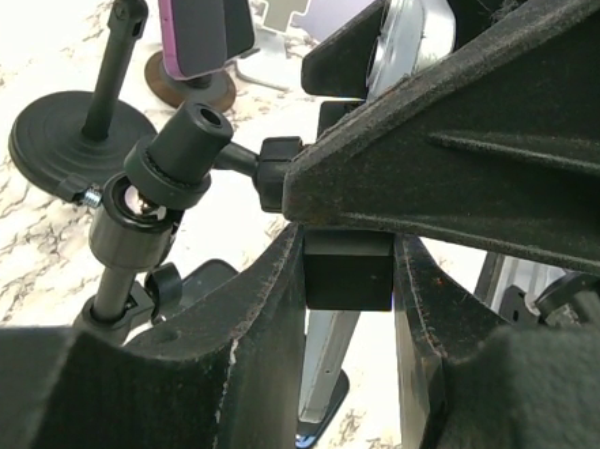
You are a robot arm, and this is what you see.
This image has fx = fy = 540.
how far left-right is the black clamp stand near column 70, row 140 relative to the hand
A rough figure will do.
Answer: 233mm left
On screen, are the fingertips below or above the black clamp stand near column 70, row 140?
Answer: below
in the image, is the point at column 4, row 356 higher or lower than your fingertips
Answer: lower
